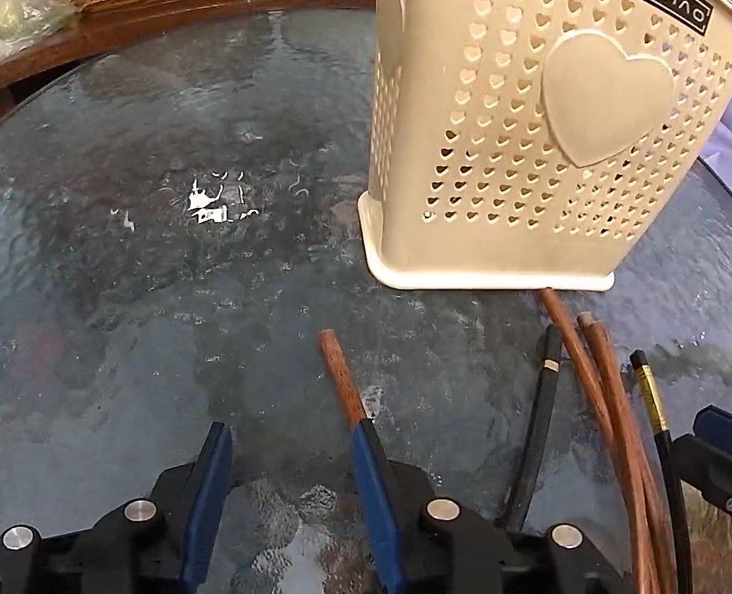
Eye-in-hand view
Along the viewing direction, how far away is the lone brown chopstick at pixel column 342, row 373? 0.149 m.
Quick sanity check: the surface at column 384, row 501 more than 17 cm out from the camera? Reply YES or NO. NO.
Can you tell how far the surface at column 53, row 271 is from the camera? 0.164 m.
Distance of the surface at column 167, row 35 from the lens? 0.386 m.
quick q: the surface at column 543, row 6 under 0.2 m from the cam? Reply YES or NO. YES.
